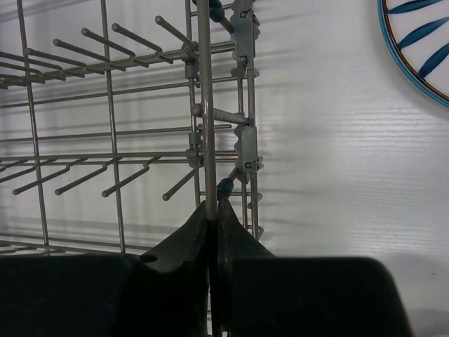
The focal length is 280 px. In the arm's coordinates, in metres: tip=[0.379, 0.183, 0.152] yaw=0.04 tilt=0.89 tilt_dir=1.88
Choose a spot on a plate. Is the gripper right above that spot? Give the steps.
Plate: at (415, 26)
Where the gripper would land: (262, 186)
Gap right in the image ≈ 0.121 m
Gap up in the image ≈ 0.121 m
Image right, in the arm's axes = (cos(yaw), sin(yaw)) = (cos(0.04), sin(0.04)) = (0.999, 0.040)
Image up, in the arm's axes = (-sin(yaw), cos(yaw)) = (-0.040, 0.999)
Move = gap right × image right + gap up × image up = 0.121 × (0.999, 0.040) + 0.121 × (-0.040, 0.999) = (0.116, 0.126) m
Goal = tip + move = (0.379, 0.183) + (0.116, 0.126) = (0.495, 0.309) m
Length of the move = √(0.116² + 0.126²) = 0.171 m
Lined up (within 0.02 m)? 0.171 ≥ 0.02, so no
